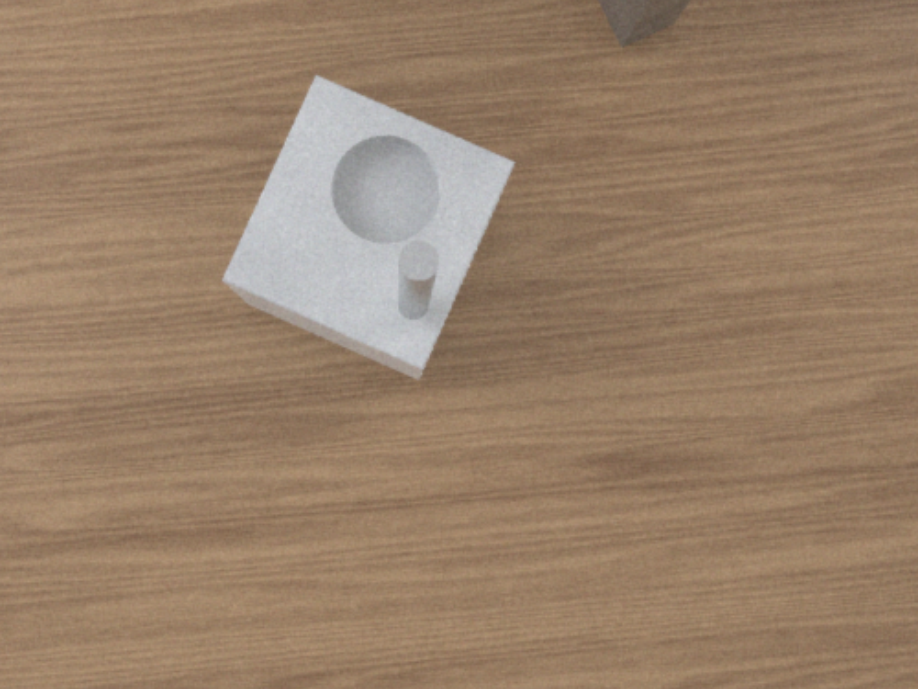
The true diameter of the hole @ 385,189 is 30mm.
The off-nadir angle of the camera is 7 deg.
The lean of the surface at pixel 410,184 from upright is 90 deg.
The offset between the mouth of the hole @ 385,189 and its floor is 7mm.
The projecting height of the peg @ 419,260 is 68mm.
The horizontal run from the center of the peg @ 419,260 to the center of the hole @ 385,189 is 33mm.
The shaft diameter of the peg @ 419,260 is 8mm.
